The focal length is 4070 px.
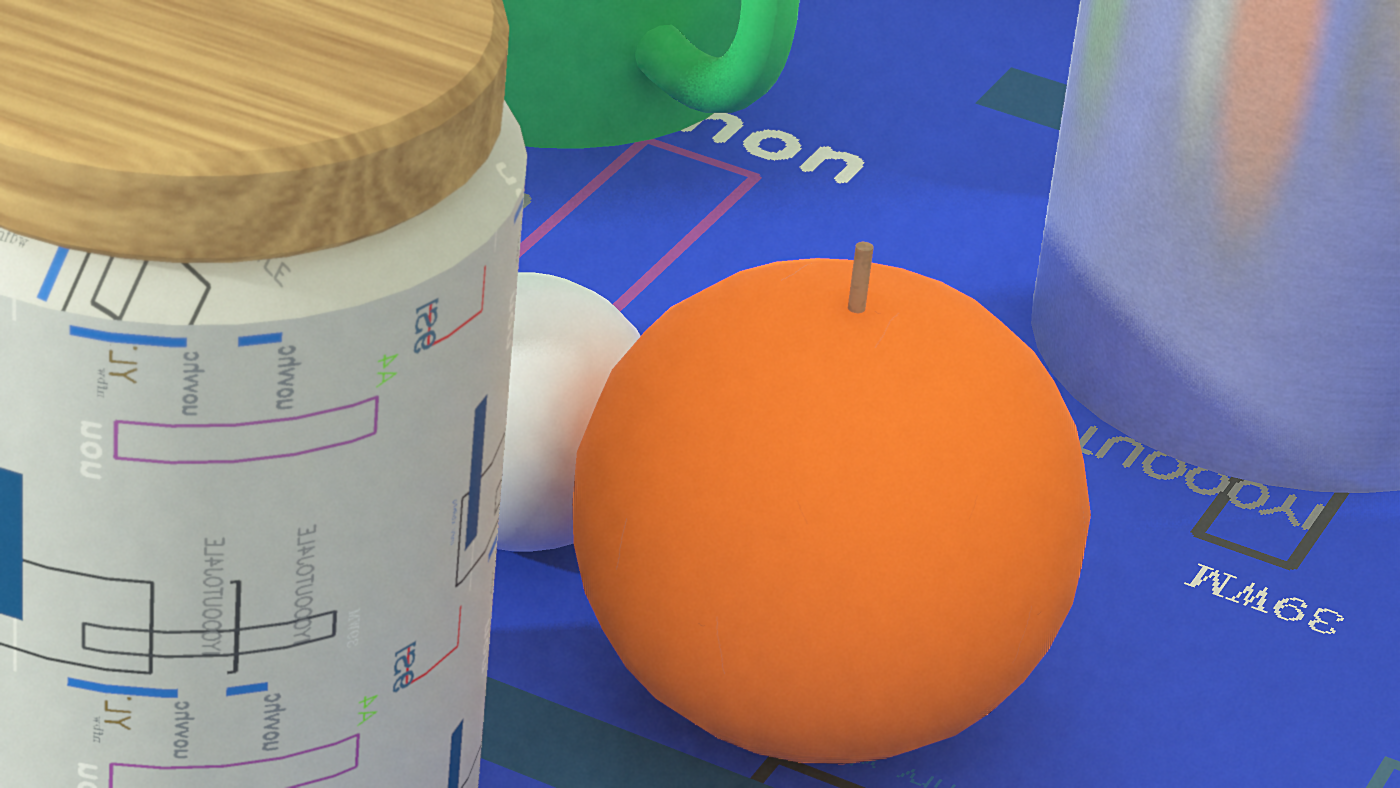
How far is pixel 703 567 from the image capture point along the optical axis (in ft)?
1.824

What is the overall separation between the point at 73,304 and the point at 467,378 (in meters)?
0.054

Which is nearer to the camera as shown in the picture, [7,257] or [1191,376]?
[7,257]

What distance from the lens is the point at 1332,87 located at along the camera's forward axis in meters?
0.625

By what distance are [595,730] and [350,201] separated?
14.3cm

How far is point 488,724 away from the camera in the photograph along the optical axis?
1.948ft

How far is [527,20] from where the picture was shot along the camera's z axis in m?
0.722

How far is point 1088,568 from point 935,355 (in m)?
0.089

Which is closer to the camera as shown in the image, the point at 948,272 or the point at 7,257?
the point at 7,257

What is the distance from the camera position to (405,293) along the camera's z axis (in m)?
0.482

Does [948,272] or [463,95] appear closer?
[463,95]

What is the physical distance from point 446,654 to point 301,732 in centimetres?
2.4

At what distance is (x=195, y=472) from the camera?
0.483 meters

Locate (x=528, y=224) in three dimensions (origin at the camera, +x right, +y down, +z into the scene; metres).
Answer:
(-0.030, -0.030, 0.713)

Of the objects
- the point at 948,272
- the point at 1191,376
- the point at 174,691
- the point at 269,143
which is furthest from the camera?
the point at 948,272

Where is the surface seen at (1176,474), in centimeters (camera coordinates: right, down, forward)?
(7.8, 1.3, 66.5)

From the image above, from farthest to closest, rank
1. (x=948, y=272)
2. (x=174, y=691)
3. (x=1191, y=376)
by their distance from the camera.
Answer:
(x=948, y=272) > (x=1191, y=376) > (x=174, y=691)

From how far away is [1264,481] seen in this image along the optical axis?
665 millimetres

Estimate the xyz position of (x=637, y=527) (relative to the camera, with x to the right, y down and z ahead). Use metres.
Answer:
(-0.009, 0.018, 0.563)

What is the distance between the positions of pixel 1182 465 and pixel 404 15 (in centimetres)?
21.4

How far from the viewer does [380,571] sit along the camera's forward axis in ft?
1.651

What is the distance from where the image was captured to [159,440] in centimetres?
48.0

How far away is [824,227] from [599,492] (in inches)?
6.34
